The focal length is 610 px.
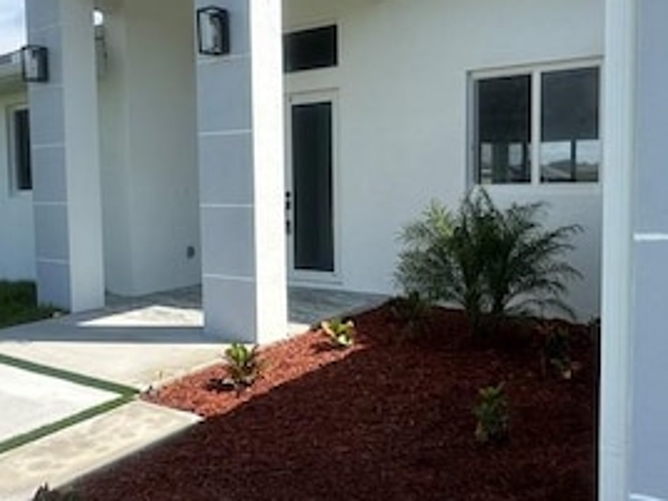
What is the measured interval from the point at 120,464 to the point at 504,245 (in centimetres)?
358

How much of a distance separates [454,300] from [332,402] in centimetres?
214

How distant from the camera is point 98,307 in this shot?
23.3 feet

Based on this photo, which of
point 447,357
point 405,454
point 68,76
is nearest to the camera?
point 405,454

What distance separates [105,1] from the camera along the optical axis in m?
7.22

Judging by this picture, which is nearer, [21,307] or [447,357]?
[447,357]

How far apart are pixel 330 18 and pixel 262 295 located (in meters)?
3.69

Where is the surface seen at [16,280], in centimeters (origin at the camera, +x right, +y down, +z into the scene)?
(-513, 45, 968)

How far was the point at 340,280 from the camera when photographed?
764 cm

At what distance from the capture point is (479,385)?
4486mm

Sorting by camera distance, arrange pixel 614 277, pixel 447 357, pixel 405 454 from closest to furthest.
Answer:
pixel 614 277 → pixel 405 454 → pixel 447 357

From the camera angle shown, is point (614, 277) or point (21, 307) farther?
point (21, 307)

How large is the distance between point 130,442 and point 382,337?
2.64 metres

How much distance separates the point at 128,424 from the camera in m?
3.91

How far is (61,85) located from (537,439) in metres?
5.89

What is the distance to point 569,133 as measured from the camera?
615 centimetres

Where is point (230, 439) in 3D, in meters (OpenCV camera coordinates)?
(-0.62, 1.11, 3.65)

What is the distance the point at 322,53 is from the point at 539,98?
2662 millimetres

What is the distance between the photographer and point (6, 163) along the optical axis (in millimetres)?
9597

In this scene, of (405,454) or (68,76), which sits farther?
(68,76)

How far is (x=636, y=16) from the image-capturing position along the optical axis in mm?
1604

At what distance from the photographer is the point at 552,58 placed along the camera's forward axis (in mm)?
6060

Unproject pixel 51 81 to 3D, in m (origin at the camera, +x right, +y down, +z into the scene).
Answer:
(-3.16, -1.91, 6.63)
